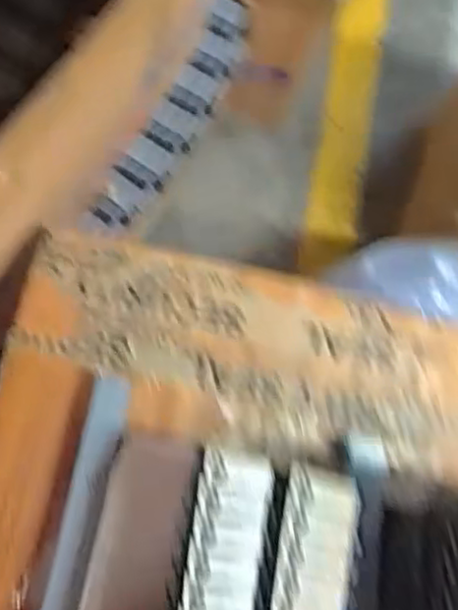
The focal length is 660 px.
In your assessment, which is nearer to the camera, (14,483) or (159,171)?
(14,483)

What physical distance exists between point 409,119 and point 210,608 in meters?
1.383

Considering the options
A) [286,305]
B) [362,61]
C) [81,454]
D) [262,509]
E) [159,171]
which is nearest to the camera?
[262,509]

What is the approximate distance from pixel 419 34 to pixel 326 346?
4.166 feet

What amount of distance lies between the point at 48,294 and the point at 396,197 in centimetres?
117.7

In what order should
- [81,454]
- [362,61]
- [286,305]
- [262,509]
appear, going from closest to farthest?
[262,509] → [81,454] → [286,305] → [362,61]

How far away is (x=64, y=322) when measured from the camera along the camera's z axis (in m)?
0.588

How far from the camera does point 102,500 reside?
0.546 m

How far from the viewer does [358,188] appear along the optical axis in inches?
64.10

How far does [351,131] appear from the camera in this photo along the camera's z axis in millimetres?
1636

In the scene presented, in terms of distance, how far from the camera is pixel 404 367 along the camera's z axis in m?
0.637

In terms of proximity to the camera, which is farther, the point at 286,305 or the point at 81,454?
the point at 286,305

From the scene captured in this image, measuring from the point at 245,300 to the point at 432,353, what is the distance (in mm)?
167

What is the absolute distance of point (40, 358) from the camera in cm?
58.3

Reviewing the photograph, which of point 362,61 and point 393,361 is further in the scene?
point 362,61

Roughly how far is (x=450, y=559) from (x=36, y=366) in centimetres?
33.3

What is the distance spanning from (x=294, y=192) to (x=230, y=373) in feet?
3.349

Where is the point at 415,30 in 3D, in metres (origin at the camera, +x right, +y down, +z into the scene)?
(0.449, -0.672, 1.634)

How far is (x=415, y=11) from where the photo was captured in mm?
1646

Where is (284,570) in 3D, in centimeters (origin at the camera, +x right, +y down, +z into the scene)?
(3.2, 17.4, 50.6)

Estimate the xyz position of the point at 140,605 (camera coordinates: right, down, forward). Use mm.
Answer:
(-74, 227, 560)

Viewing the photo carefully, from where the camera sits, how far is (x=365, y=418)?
61.9 cm

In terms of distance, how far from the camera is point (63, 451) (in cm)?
56.8
